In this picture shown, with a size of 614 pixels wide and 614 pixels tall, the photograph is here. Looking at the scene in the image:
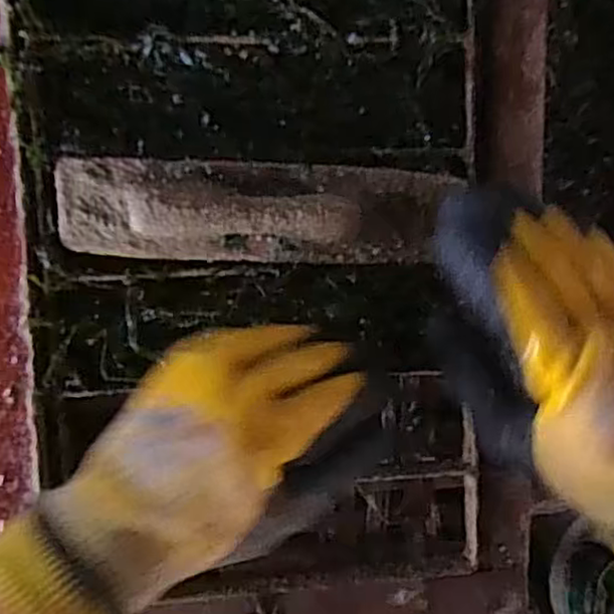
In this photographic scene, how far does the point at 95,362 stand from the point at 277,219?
0.401 ft

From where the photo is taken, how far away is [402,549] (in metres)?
0.406

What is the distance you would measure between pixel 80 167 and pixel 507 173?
0.230 metres

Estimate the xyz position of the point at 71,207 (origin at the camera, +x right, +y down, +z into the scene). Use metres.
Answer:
(-0.119, -0.050, 0.349)

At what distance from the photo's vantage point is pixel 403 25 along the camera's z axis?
14.32 inches

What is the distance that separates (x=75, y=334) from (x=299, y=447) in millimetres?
145

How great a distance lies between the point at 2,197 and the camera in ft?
1.155

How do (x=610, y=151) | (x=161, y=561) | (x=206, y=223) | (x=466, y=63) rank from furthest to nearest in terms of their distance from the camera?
(x=610, y=151) → (x=466, y=63) → (x=206, y=223) → (x=161, y=561)

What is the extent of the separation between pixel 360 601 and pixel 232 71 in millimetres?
310

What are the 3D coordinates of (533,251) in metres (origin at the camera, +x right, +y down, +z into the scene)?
(0.101, -0.025, 0.306)

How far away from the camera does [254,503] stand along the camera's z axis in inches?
10.97

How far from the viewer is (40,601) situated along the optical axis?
260 mm

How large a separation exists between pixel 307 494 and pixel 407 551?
0.132 meters

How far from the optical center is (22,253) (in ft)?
1.156

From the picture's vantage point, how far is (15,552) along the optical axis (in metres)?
0.276

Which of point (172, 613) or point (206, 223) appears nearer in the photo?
point (206, 223)

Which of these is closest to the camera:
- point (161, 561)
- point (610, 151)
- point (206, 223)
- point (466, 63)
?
point (161, 561)

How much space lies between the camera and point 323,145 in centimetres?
36.7

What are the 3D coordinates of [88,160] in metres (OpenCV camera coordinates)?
(-0.109, -0.073, 0.346)

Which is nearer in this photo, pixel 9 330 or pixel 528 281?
pixel 528 281

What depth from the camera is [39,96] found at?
0.348m

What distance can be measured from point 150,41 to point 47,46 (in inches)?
1.98

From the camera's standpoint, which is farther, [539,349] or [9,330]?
[9,330]
